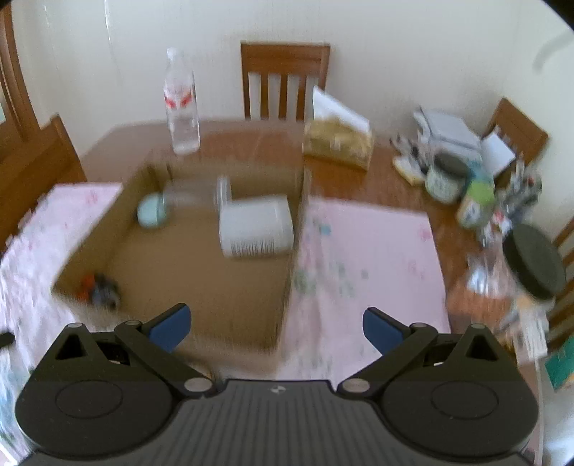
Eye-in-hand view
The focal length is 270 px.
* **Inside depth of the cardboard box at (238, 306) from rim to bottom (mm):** 57 mm
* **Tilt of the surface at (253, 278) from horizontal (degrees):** 4°
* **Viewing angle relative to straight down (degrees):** 43°
